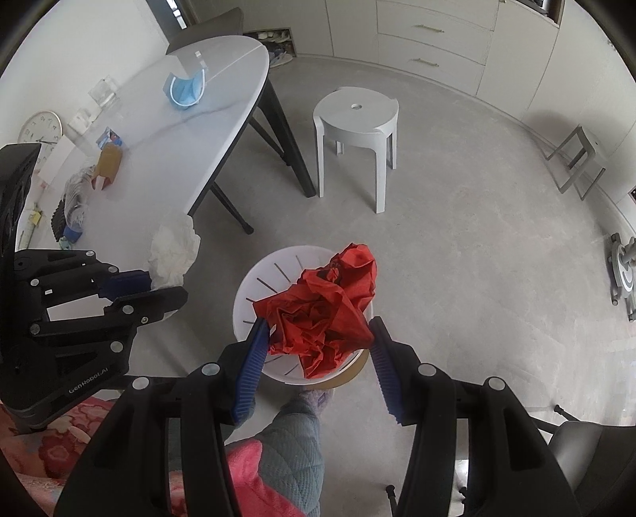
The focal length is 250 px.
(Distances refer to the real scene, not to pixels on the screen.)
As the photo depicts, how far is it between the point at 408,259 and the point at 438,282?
0.154 m

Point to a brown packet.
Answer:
(108,161)

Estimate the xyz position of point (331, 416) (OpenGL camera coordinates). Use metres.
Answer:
(0.052, -0.576, -0.784)

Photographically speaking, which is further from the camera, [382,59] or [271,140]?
[382,59]

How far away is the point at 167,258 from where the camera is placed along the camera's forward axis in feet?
0.459

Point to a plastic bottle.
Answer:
(76, 199)

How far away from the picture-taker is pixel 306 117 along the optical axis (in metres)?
1.306

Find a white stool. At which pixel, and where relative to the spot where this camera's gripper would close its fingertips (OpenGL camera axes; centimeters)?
(358, 123), offset (12.6, 46.5, -54.0)

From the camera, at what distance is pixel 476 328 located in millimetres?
800

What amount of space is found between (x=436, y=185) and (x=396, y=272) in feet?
1.606

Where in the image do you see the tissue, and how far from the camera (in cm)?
[175, 251], 14.2 cm

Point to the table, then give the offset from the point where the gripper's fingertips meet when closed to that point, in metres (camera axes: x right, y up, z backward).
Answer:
(167, 131), offset (-0.259, 0.261, -0.192)

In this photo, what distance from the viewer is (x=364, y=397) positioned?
0.791 meters

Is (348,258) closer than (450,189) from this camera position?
Yes

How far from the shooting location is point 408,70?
131.8cm

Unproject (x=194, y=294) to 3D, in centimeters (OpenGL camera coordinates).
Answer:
(-56.2, -14.9, -101.9)

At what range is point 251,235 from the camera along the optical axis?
1.076m

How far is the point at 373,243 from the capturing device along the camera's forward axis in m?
0.979

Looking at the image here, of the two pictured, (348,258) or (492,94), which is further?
(492,94)

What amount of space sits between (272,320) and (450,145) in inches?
55.87

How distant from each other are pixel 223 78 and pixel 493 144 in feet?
4.879

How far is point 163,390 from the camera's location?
0.210 ft

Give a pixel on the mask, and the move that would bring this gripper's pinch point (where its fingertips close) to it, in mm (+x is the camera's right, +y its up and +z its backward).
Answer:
(187, 90), offset (-210, 313, -152)
